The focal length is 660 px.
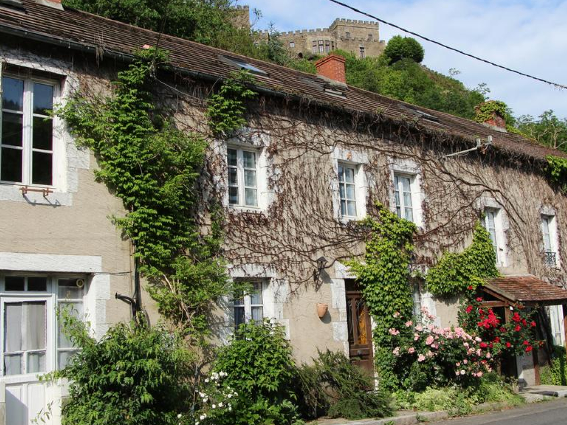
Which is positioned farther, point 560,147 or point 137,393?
point 560,147

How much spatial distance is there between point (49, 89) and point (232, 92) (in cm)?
298

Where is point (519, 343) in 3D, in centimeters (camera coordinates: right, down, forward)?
(470, 261, 1303)

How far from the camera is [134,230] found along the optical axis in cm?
919

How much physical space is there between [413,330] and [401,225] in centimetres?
214

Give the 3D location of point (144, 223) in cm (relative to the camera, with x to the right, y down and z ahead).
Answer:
(-194, 15, 921)

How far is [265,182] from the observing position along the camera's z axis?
11.3m

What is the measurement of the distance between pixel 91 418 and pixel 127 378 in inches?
24.1

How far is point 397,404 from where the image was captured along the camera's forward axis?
1125cm

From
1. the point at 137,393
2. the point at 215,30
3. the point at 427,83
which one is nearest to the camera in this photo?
the point at 137,393

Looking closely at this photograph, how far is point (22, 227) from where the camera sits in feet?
27.3

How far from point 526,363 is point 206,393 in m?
9.06

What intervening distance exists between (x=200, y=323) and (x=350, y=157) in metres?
4.80

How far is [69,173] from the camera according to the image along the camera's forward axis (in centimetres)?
883

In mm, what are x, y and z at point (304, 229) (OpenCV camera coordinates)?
(362, 302, 11558)

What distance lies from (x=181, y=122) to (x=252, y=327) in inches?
132

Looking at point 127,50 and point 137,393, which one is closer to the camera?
point 137,393

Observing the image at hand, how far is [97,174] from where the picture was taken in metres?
9.05

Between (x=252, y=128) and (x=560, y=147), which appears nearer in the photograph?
(x=252, y=128)

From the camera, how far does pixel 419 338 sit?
1178cm

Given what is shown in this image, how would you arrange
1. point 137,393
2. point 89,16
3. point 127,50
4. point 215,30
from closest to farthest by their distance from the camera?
point 137,393 → point 127,50 → point 89,16 → point 215,30

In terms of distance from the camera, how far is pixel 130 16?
893 inches

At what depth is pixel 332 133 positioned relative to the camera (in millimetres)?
12548
